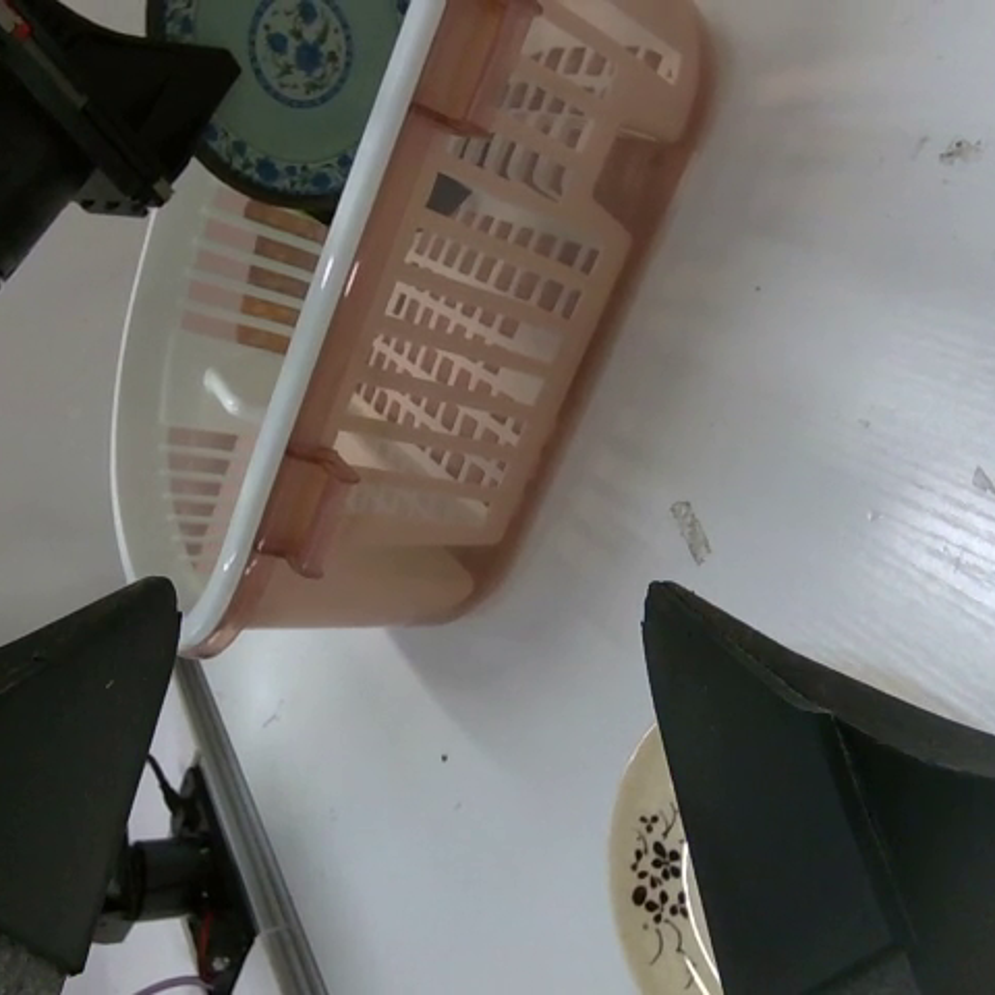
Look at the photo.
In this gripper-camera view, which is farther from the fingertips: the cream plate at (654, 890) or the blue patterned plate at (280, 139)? blue patterned plate
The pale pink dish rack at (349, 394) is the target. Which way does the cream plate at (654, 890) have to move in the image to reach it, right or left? left
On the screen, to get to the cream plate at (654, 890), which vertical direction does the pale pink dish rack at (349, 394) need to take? down
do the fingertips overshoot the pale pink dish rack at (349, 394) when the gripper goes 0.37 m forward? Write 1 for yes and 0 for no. 1
